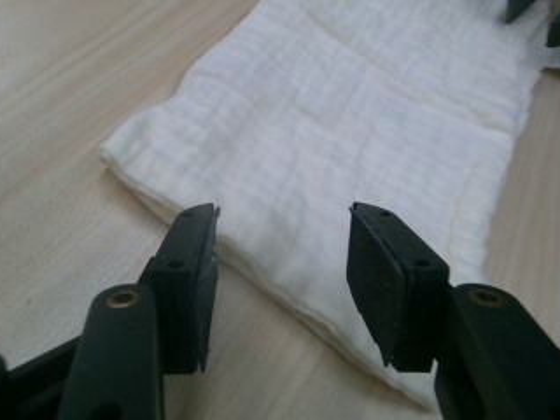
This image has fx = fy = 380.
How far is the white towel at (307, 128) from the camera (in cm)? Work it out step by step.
Physical size ≈ 15.2 cm
Edges: (185, 77), (494, 206)
Size in the image = √((494 − 185)² + (206 − 77)²) = 335 px
Depth = focal length × physical size ÷ size in the image = 380 × 15.2 ÷ 335 = 17.2 cm
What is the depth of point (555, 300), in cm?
16.0
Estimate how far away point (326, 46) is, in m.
0.20
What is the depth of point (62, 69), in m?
0.15
